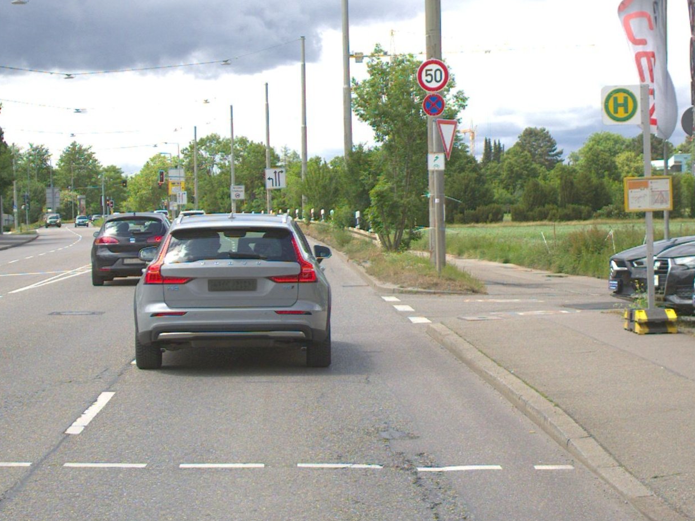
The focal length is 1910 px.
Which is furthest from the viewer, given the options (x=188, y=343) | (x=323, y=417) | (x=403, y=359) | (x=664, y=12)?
(x=664, y=12)

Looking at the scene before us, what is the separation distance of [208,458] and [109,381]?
18.5ft

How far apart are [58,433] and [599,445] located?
379cm

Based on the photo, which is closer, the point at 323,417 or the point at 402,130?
the point at 323,417

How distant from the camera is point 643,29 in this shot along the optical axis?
949 inches

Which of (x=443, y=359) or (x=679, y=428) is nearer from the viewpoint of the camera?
(x=679, y=428)

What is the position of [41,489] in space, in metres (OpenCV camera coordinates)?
(-1.70, 1.27, 10.62)

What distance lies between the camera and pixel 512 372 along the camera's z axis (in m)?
17.0

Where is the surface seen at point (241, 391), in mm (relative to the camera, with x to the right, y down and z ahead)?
(-910, 1124, 16460)

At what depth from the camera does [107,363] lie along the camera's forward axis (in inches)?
772

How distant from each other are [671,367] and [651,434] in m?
4.06

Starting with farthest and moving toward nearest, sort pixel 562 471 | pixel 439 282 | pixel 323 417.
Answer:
1. pixel 439 282
2. pixel 323 417
3. pixel 562 471

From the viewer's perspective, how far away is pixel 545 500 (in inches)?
410

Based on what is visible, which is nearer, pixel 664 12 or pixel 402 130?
pixel 664 12

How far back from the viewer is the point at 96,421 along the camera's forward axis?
14.2 metres

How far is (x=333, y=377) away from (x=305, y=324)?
0.97m

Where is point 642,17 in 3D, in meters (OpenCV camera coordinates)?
(3.70, -3.04, 24.19)

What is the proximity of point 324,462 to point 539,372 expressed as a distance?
5185 mm

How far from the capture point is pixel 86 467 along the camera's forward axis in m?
11.5

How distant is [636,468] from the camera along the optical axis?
444 inches

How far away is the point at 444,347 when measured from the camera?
2169 centimetres

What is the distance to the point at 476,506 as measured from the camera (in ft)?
33.9

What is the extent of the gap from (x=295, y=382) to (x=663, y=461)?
6.47m
